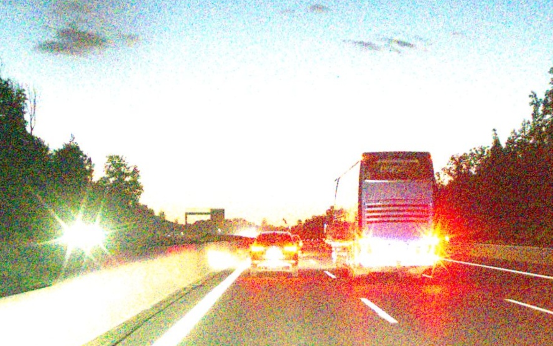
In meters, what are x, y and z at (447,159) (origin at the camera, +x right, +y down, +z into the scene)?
(5.31, -0.39, 31.18)

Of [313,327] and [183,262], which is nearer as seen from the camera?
[313,327]

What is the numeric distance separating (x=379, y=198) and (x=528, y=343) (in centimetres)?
1687

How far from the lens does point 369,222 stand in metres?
31.0

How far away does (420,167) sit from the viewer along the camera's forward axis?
3120 cm

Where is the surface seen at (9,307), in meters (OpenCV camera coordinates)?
(-2.90, 1.39, 10.89)

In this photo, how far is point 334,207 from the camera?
43890 millimetres

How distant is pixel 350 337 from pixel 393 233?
1625 cm

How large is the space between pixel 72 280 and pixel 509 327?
7.23 m

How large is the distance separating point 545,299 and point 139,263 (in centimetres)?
971

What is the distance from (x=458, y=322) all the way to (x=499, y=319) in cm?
107

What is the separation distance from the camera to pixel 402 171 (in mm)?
36305

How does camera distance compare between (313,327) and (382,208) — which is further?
(382,208)

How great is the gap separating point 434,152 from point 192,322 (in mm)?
15610

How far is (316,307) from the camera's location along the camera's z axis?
21042mm

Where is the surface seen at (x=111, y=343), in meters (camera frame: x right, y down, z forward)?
(-2.39, 2.35, 14.49)

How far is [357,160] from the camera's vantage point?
110 ft

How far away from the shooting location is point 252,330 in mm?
16140

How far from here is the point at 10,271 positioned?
16.3 metres

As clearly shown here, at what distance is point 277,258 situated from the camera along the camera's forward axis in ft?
113
